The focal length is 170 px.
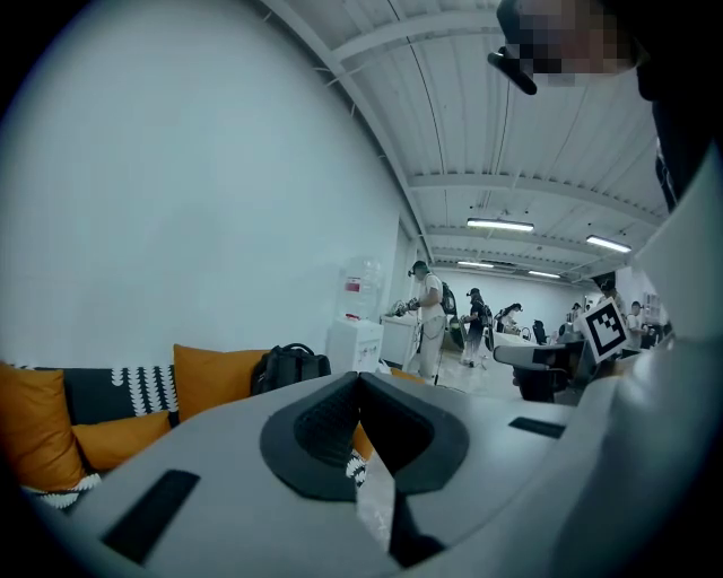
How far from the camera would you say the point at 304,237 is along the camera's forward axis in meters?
1.041

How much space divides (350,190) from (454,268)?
501.3 centimetres

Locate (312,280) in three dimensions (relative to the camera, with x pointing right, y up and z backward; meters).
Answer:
(-0.310, 0.057, -1.150)

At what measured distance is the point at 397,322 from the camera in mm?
2278

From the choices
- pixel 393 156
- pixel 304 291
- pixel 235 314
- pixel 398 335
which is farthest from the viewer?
pixel 398 335

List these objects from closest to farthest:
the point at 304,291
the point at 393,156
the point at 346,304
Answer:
the point at 304,291 → the point at 346,304 → the point at 393,156

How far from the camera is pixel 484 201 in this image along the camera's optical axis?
2.329 m

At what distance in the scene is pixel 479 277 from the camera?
484.3 centimetres

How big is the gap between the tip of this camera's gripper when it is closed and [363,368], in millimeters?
1194

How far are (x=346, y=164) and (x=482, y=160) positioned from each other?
1736mm

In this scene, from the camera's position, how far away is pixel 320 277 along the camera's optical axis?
1.213 metres

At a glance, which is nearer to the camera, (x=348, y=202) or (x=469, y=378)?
(x=348, y=202)

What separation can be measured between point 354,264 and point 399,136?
1680 millimetres

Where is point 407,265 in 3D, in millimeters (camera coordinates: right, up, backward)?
(1142, 532, -3835)

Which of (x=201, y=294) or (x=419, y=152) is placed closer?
(x=201, y=294)

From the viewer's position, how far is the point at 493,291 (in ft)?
15.232

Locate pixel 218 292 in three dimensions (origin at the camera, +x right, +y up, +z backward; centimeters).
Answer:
(-61.4, -1.8, -63.6)

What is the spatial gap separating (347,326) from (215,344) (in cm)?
79.2

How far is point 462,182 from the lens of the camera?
73.80 inches

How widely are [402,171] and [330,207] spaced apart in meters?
1.435

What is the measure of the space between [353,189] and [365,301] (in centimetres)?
103.4

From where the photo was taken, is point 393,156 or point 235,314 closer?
point 235,314

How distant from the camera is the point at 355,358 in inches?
43.83

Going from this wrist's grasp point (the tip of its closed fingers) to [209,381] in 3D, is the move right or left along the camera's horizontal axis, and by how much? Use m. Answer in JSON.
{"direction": "left", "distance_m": 0.563}

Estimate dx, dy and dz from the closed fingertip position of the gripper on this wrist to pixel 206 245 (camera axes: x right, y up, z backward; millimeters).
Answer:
(-636, 234, -453)

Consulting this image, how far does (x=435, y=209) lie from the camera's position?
9.980ft

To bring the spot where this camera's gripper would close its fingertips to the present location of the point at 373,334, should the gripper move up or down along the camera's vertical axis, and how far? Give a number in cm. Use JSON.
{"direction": "down", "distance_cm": 27.8}
